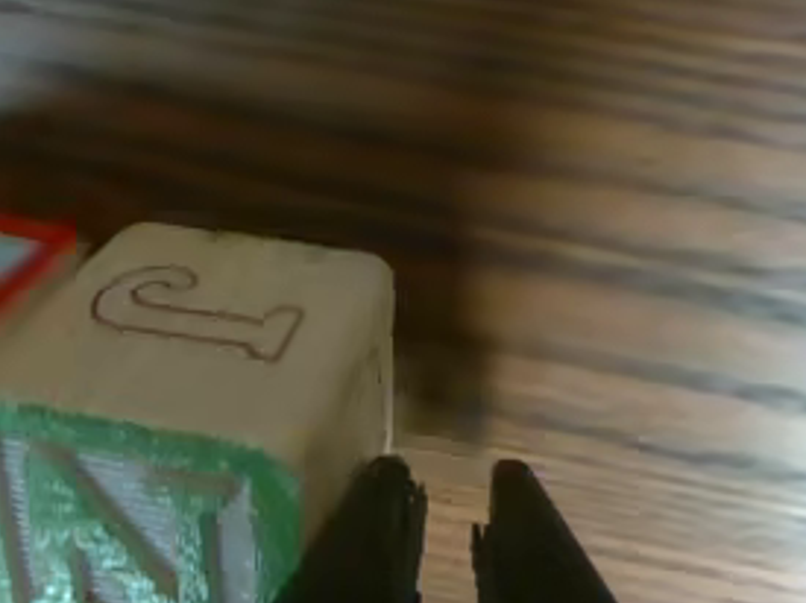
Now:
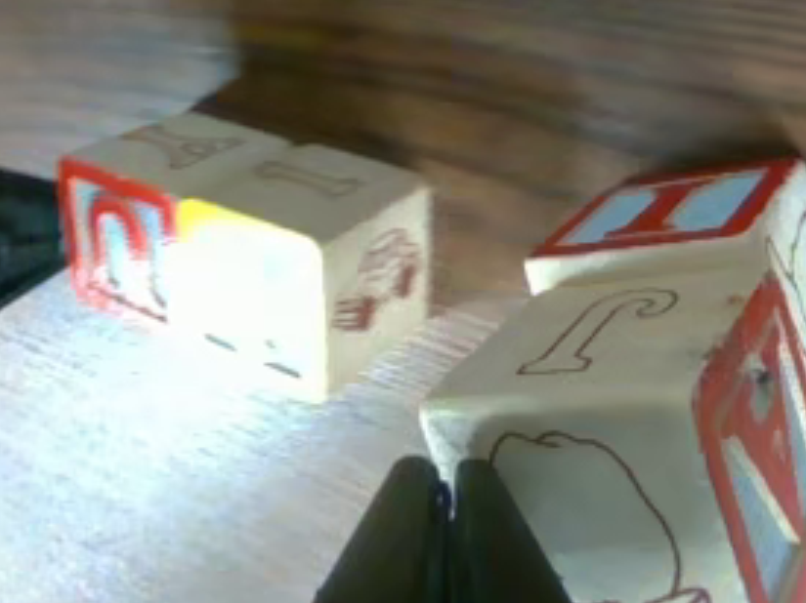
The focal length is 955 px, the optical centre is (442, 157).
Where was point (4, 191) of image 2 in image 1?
moved
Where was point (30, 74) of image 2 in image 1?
out of view
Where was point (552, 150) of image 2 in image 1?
out of view
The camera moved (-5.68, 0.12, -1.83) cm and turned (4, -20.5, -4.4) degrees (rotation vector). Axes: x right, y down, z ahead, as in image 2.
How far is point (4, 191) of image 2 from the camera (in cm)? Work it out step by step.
In image 1: it moved, so can't triangulate
Estimated depth ≈ 16.5 cm
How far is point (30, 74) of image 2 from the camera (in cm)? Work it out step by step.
In image 1: out of view, so can't triangulate
Estimated depth ≈ 21.8 cm
